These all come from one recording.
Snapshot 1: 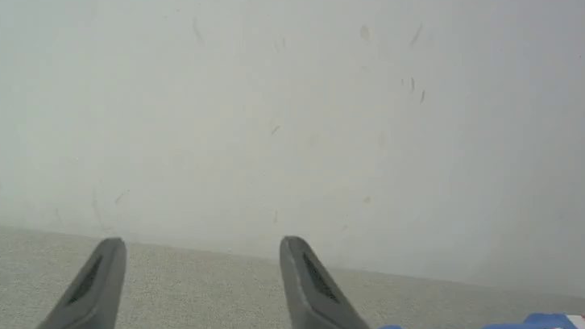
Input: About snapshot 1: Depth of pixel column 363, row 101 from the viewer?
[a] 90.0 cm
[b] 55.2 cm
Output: b
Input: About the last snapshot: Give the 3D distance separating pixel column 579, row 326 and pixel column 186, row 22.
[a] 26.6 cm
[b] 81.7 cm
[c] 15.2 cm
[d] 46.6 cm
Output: d
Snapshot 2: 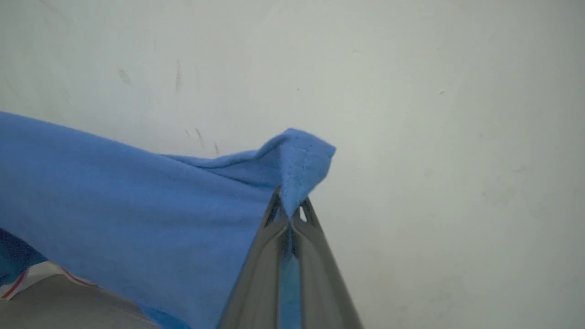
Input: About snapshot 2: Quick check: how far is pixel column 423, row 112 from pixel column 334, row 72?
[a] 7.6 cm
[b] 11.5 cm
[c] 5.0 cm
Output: a
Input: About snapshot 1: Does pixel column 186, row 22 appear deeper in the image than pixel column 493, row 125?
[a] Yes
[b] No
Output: b
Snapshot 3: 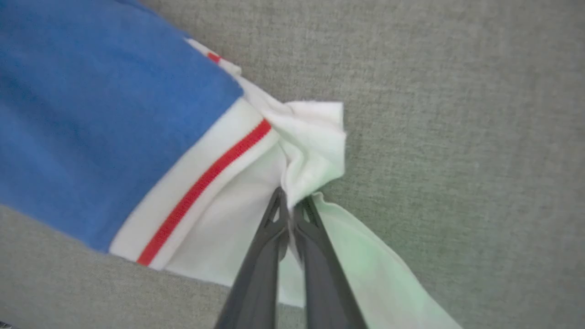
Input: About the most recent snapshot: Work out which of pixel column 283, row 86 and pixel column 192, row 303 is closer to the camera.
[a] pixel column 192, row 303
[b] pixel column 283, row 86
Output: b
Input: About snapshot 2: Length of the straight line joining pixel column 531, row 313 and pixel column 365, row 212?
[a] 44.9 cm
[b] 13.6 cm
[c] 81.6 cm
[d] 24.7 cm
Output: d
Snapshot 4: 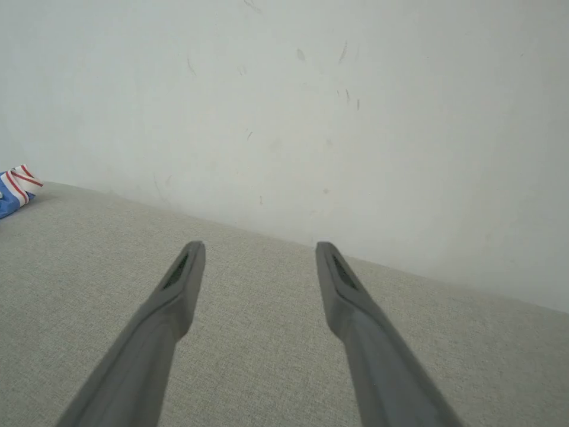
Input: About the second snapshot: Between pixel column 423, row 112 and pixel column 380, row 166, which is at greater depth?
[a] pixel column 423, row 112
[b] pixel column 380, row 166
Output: b
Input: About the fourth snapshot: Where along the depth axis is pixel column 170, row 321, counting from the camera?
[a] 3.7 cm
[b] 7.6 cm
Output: b
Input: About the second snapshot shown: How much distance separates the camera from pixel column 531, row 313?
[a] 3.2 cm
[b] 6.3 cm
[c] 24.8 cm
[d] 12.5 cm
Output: c
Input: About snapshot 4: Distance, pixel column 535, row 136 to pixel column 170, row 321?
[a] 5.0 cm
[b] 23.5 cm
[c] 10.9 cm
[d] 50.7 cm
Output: d
